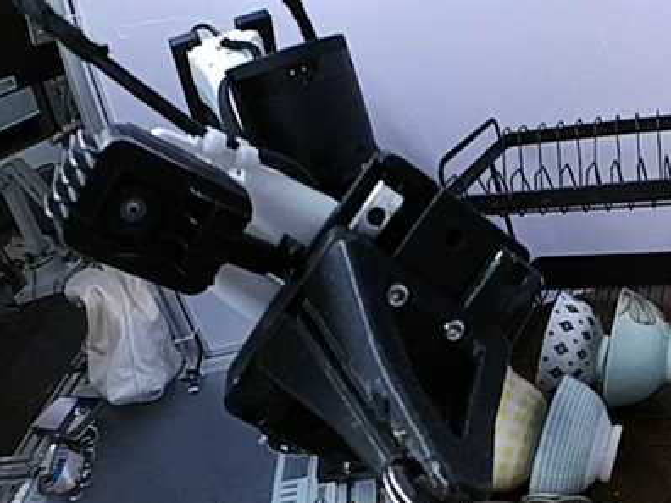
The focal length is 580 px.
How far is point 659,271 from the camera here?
63.6 cm

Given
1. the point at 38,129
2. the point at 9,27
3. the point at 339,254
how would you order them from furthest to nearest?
the point at 38,129
the point at 9,27
the point at 339,254

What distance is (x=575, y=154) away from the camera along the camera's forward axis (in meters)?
0.644

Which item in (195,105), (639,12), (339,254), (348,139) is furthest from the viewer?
(639,12)

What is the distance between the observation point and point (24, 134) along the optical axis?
205.85 inches

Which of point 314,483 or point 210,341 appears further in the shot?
point 210,341

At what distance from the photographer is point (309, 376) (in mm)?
149

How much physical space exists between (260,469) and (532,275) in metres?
0.498

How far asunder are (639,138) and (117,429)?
78.9 centimetres

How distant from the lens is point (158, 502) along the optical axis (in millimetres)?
592

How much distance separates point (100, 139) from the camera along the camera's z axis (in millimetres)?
142

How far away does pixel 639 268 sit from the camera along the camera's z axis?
25.61 inches

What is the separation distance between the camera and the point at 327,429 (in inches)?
7.59

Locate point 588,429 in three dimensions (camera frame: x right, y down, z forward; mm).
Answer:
(192, 138, 397)

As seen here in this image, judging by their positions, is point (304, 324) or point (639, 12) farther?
point (639, 12)

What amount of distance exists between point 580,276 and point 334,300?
63.0cm

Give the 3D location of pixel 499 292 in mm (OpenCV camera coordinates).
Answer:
(53, 13, 180)

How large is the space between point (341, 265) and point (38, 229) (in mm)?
1337

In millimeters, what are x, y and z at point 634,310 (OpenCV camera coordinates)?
(267, 54, 467)

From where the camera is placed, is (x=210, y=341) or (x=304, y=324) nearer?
(x=304, y=324)

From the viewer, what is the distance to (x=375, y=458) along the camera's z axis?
0.393 ft

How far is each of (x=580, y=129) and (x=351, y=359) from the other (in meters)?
0.553

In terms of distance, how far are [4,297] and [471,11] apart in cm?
416.1
